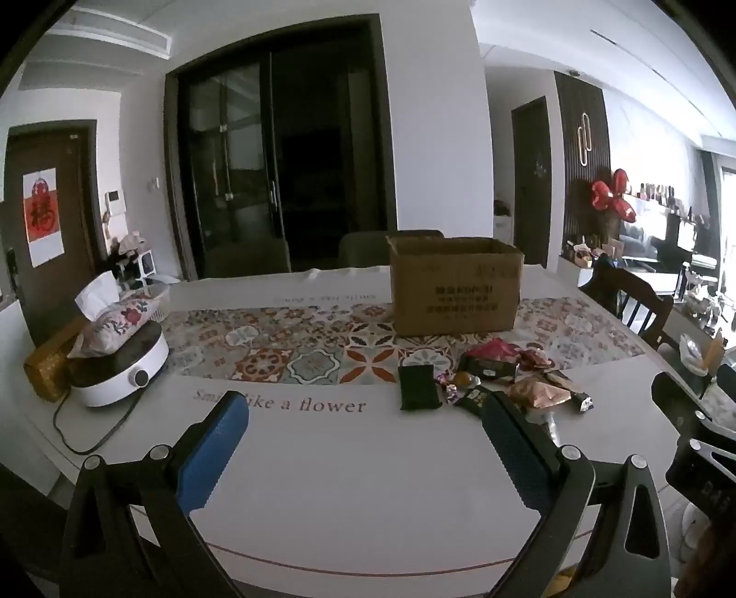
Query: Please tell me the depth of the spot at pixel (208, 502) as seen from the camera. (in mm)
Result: 219 mm.
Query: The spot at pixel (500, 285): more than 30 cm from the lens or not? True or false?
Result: True.
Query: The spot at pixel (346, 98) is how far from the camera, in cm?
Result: 142 cm.
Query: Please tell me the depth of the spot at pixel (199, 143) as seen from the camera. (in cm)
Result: 149 cm.
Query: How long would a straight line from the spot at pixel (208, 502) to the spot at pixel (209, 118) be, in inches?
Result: 85 in.
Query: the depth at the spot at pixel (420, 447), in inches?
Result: 11 in.
